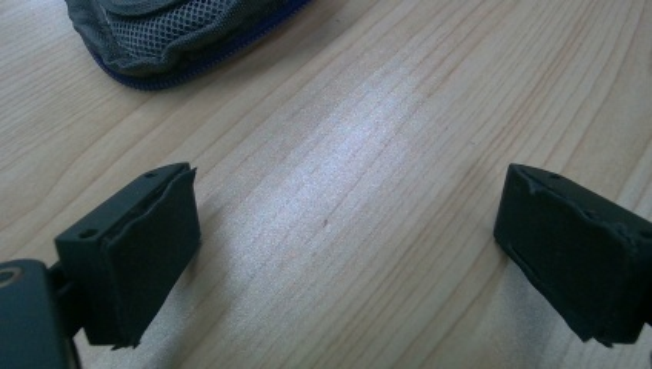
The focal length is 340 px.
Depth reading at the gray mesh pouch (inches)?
4.3 inches or so.
